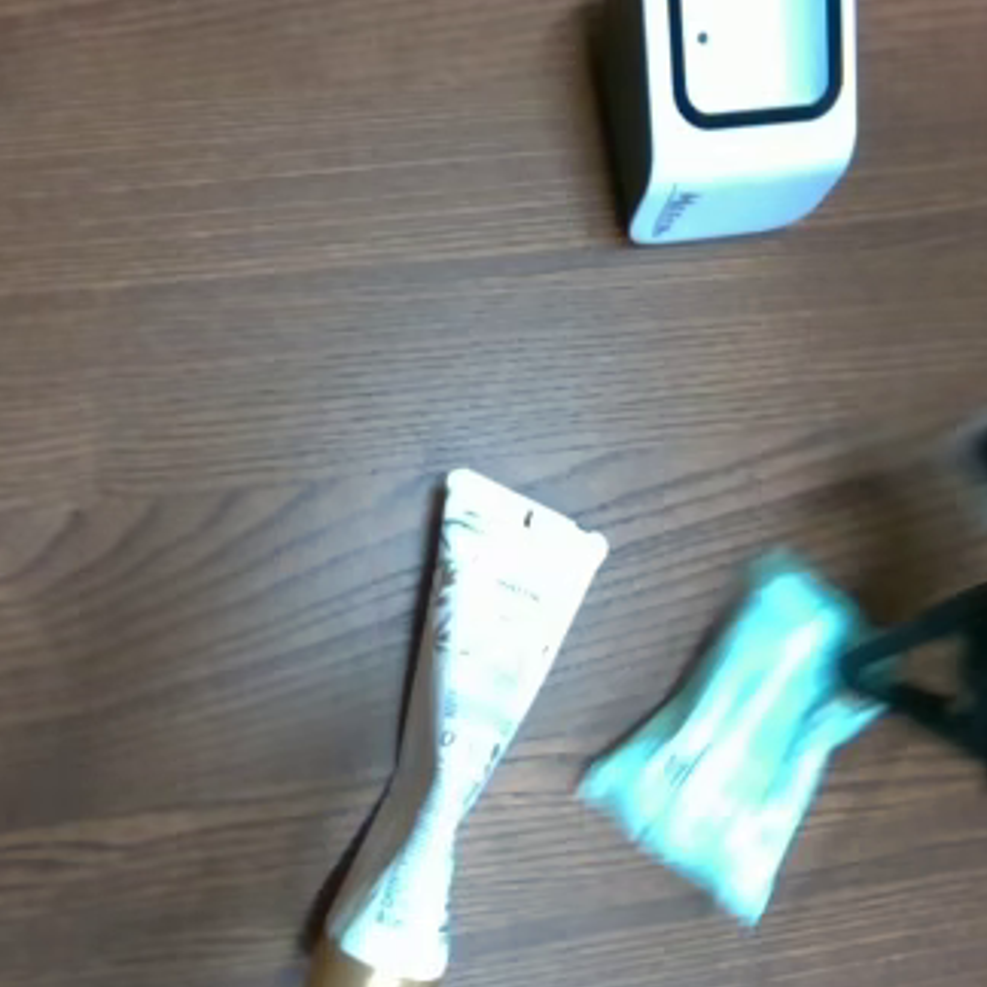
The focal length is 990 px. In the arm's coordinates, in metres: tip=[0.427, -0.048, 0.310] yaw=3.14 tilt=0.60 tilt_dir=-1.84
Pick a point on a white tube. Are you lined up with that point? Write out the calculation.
White tube: at (519, 555)
Going straight down, the gripper lands at: (334, 710)
Offset right in the image ≈ 0.070 m
Offset up in the image ≈ 0.062 m
Image right, in the arm's axes = (cos(yaw), sin(yaw)) = (cos(3.14), sin(3.14)) = (-1.000, 0.002)
Image up, in the arm's axes = (-sin(yaw), cos(yaw)) = (-0.002, -1.000)
Move = offset right × image right + offset up × image up = 0.070 × (-1.000, 0.002) + 0.062 × (-0.002, -1.000) = (-0.070, -0.062) m
New position = tip + move = (0.427, -0.048) + (-0.070, -0.062) = (0.357, -0.110) m
Length of the move = √((-0.070)² + (-0.062)²) = 0.094 m
Lined up (within 0.02 m)? 0.094 ≥ 0.02, so no
